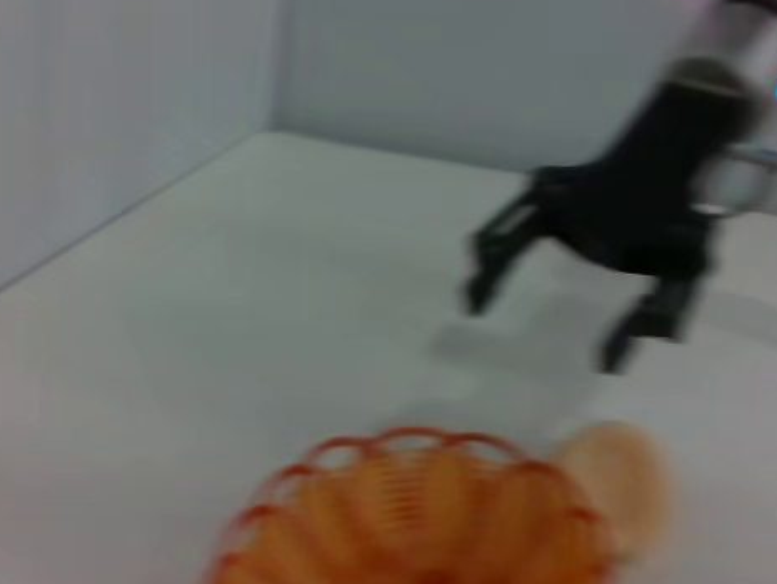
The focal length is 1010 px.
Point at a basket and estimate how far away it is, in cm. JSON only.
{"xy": [414, 559], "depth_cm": 39.2}
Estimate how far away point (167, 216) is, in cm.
71.5
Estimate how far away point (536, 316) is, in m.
0.623
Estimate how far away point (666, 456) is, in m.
0.495
